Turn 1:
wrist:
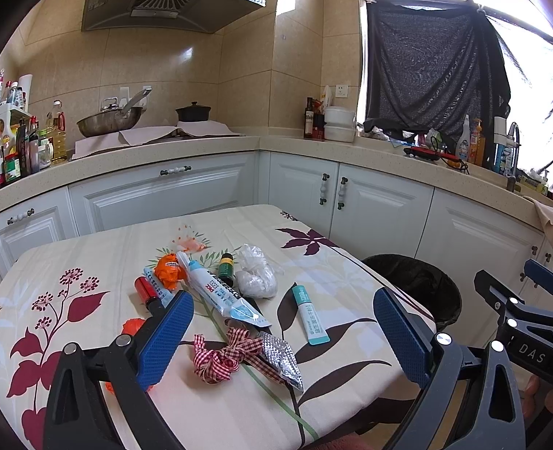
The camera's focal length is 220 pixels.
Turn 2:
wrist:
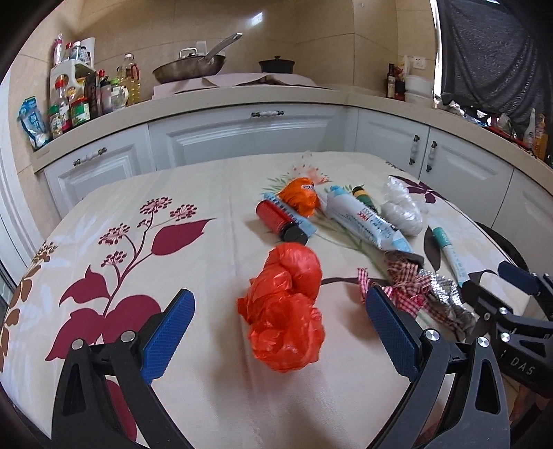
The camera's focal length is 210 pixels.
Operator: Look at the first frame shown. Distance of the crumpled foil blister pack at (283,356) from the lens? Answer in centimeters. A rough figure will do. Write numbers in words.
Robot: nineteen centimetres
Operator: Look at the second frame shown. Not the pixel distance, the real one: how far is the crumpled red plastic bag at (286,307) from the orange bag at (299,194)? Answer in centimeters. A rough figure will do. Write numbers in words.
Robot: fifteen centimetres
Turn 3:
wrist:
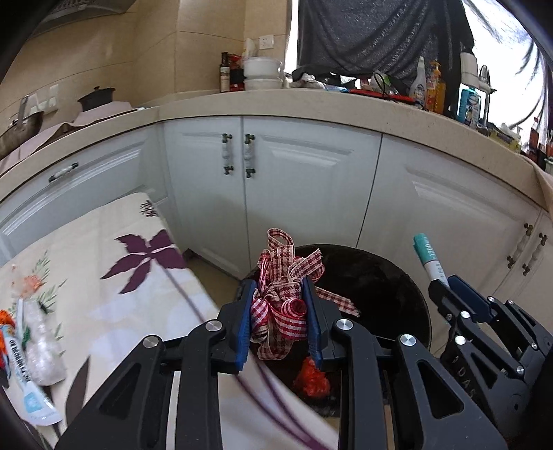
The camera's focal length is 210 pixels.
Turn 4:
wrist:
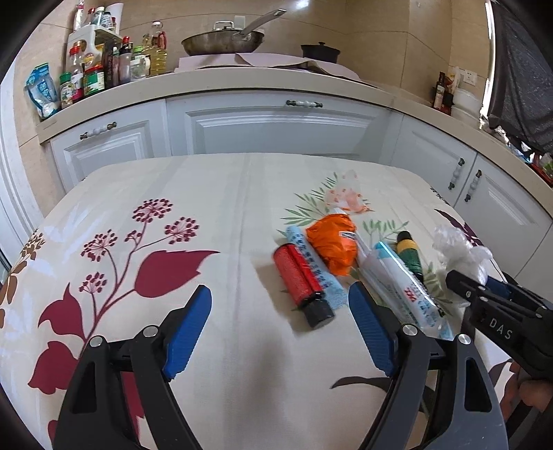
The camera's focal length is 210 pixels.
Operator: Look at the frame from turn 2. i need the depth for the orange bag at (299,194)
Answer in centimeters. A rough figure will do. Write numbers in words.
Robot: twenty-four centimetres
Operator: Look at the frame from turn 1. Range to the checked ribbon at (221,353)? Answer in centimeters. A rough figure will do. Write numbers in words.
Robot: eighteen centimetres
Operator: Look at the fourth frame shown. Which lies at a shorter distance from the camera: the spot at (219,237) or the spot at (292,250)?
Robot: the spot at (292,250)
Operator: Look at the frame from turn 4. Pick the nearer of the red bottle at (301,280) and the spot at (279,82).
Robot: the red bottle at (301,280)
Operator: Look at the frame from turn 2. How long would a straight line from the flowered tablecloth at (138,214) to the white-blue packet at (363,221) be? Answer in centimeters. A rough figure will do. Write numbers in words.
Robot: thirty-one centimetres
